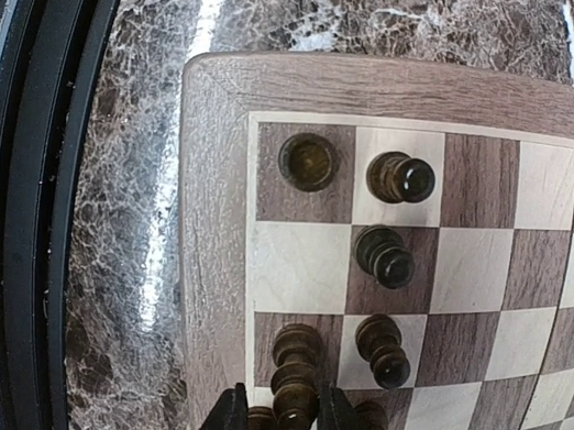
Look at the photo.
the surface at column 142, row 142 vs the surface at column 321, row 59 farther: The surface at column 142, row 142.
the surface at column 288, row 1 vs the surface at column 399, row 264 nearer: The surface at column 399, row 264.
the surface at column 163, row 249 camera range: 0.14 m.
